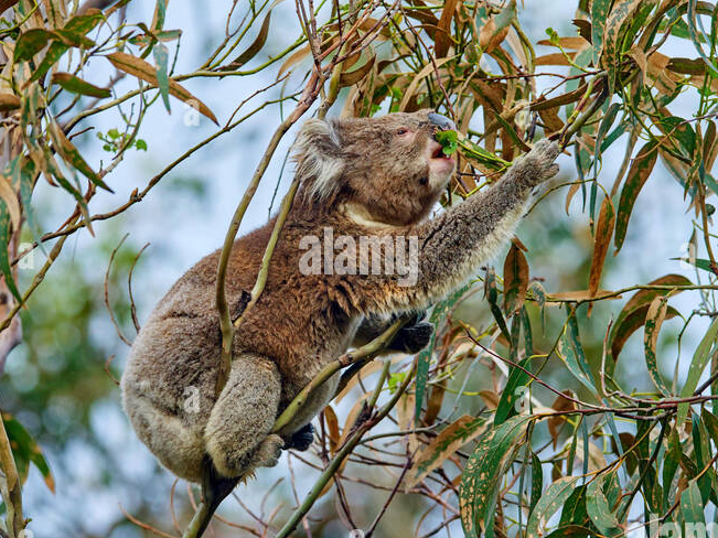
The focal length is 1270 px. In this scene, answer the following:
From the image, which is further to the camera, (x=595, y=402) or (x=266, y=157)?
(x=595, y=402)

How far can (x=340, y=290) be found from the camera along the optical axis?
9.84 ft

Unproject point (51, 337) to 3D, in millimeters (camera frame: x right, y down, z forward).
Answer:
(-1463, 328, 6051)

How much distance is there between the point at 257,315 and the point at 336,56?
78cm

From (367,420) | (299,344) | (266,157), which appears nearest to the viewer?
(266,157)

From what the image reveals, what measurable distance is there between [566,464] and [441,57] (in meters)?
1.05

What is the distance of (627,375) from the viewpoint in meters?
5.49

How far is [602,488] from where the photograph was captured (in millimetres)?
2467

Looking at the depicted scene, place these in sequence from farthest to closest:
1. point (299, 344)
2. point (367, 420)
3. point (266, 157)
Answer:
point (299, 344) → point (367, 420) → point (266, 157)

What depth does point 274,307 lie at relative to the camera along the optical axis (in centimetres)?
296

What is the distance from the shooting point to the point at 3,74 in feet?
6.52

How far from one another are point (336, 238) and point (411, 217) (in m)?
0.24

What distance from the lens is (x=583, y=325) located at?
559 cm

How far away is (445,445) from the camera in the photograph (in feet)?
8.95

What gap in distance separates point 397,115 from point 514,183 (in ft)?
1.65

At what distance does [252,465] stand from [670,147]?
1103 millimetres

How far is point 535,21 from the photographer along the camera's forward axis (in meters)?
5.58

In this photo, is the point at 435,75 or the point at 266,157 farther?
the point at 435,75

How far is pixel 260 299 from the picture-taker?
9.72 feet

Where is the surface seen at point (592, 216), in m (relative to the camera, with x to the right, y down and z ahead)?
(0.45, -0.10, 2.44)

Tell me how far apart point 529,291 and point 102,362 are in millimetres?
3582

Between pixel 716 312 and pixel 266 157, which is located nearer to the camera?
pixel 266 157

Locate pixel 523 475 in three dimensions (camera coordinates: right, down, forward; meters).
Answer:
(0.34, 0.43, 2.64)
